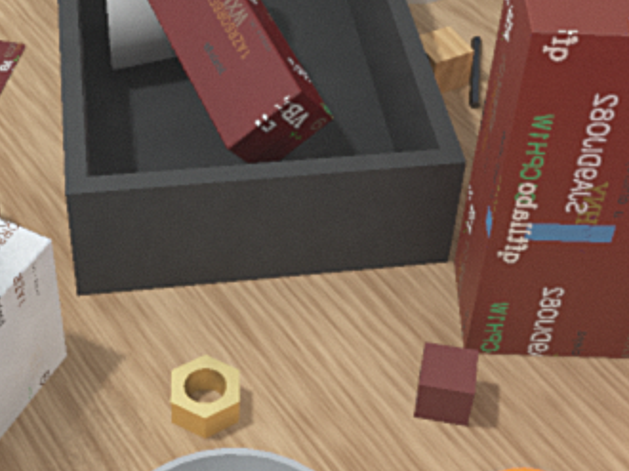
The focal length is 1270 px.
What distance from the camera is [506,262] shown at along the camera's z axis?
0.603 metres

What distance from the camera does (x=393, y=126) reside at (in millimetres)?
748

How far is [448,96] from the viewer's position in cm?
79.3

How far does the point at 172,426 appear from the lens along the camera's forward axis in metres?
0.613

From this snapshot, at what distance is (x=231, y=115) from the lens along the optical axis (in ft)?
2.161

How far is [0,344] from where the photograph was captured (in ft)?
1.864

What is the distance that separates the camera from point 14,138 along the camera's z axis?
74.6cm

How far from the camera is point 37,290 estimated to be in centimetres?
58.2
